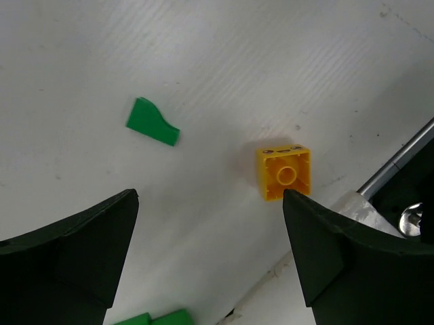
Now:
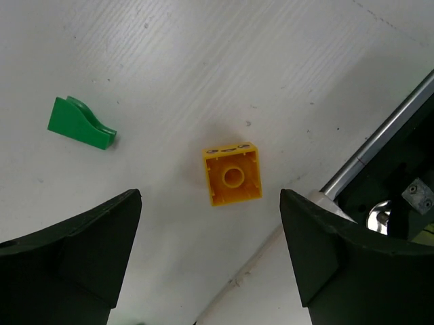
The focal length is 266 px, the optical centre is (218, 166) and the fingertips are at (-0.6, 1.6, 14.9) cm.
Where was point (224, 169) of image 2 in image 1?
[279, 168]
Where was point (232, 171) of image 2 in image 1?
[286, 170]
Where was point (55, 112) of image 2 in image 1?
[134, 110]
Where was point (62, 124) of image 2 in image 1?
[138, 121]
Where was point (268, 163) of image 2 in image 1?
[313, 164]
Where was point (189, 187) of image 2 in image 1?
[241, 183]
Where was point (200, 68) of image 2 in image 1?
[260, 75]
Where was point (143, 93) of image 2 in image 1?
[206, 96]
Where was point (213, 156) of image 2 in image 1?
[271, 155]
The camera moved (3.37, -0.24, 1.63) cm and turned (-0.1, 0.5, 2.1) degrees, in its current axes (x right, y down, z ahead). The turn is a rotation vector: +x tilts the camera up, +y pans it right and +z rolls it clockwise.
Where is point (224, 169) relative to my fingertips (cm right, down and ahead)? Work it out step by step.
Same point in image 1: (279, 168)
Lens distortion: small
Without the rotation = (279, 168) rotated by (0.1, -0.5, -2.1) degrees = (277, 165)
Parallax in x = 277 - 224 = 53 px
Pixels from centre = 277 - 218 = 59 px
Depth = (focal length * move right - pixels from centre * move ahead) / parallax = (266 * 3.37 - 59 * 1.63) / 53 = (896.42 - 96.17) / 53 = 800.25 / 53 = 15.1 cm
Right of the camera = (x - centre x) * depth / focal length = (224 - 218) * 15.1 / 266 = 0.3 cm
Down from the camera = (y - centre y) * depth / focal length = (169 - 166) * 15.1 / 266 = 0.2 cm
From the fingertips = (right, down, depth) - fingertips = (0.3, 0.2, 15.1) - (-0.6, 1.6, 14.9) = (0.9, -1.4, 0.2) cm
Between the fingers? maybe
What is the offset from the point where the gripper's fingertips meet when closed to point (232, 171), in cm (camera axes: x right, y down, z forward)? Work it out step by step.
Same point in image 1: (286, 170)
Lens distortion: small
Without the rotation = (286, 170) rotated by (0.1, -0.5, -2.1) degrees = (284, 167)
Parallax in x = 284 - 232 = 52 px
Pixels from centre = 284 - 218 = 66 px
Depth = (focal length * move right - pixels from centre * move ahead) / parallax = (266 * 3.37 - 66 * 1.63) / 52 = (896.42 - 107.58) / 52 = 788.84 / 52 = 15.2 cm
Right of the camera = (x - centre x) * depth / focal length = (232 - 218) * 15.2 / 266 = 0.8 cm
Down from the camera = (y - centre y) * depth / focal length = (171 - 166) * 15.2 / 266 = 0.3 cm
From the fingertips = (right, down, depth) - fingertips = (0.8, 0.3, 15.2) - (-0.6, 1.6, 14.9) = (1.4, -1.3, 0.3) cm
Between the fingers? maybe
